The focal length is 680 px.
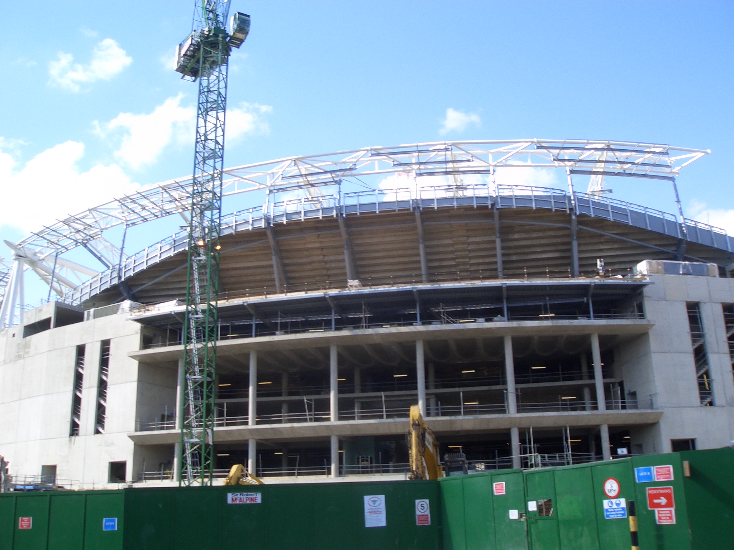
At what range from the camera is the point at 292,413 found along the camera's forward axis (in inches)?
1807

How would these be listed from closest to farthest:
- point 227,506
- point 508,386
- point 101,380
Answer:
point 227,506 < point 508,386 < point 101,380

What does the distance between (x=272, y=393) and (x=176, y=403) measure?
824 centimetres

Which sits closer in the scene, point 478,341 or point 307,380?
point 478,341

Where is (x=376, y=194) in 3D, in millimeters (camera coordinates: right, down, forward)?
(654, -5342, 45094)

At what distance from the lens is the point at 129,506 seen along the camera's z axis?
56.2ft

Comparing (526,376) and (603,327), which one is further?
(526,376)

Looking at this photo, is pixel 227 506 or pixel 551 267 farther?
pixel 551 267

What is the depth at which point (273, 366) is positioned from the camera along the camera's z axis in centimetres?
4597

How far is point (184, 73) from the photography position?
48.6 meters

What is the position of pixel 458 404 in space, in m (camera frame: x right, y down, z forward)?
(6.18, 8.69, 45.66)

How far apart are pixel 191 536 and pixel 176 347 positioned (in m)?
25.8

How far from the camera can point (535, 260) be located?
4716cm

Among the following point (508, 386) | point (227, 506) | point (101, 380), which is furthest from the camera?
point (101, 380)

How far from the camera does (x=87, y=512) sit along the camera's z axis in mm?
17859

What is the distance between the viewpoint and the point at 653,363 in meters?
38.2

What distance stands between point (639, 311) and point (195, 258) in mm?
27628

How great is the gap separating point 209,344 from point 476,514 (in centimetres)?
2832

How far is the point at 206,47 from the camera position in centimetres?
4700

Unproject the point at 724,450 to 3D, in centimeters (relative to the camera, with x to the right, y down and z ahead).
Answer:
(584, 287, 1110)

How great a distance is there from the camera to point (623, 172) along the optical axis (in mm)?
48188

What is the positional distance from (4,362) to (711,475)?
52.5 metres

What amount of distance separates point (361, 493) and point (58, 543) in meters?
8.21
